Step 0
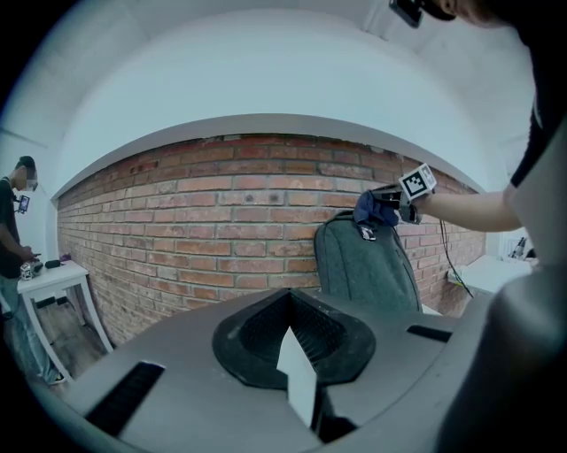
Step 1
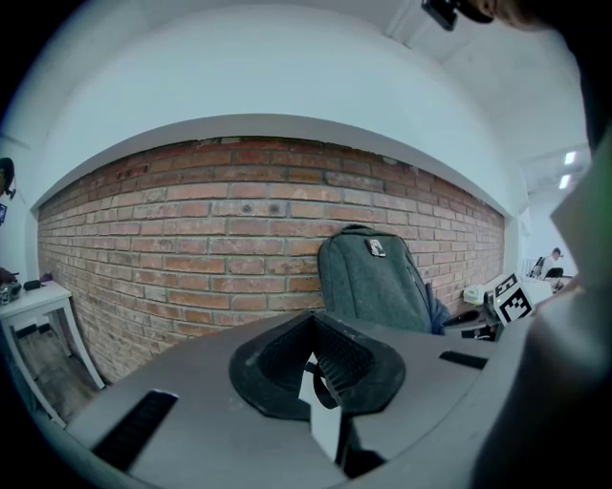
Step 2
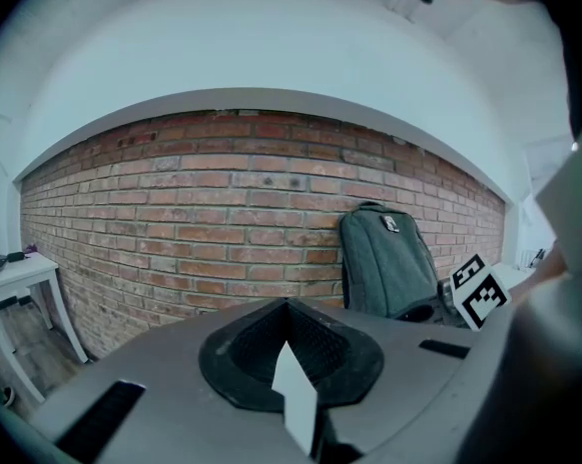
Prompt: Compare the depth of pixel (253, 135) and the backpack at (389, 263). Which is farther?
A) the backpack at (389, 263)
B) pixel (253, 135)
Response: B)

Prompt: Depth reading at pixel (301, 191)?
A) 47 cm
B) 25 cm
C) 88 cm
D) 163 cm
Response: A)

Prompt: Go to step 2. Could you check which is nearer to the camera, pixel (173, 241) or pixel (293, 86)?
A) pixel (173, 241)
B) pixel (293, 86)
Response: B)

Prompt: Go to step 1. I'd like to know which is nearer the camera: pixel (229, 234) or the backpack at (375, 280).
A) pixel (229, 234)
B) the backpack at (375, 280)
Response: B)

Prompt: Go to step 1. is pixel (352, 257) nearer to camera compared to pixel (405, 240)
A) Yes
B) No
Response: A)

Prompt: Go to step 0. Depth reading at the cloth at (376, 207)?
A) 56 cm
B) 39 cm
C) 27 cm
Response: B)

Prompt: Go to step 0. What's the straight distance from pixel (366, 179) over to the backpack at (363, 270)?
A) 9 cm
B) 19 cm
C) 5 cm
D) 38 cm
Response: D)

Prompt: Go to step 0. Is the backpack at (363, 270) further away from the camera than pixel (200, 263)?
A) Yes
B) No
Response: B)

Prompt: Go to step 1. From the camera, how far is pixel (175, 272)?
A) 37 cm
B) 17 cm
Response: A)

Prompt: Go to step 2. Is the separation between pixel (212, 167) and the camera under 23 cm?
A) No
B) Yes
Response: A)

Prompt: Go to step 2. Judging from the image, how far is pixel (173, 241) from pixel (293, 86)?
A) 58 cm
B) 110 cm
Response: A)

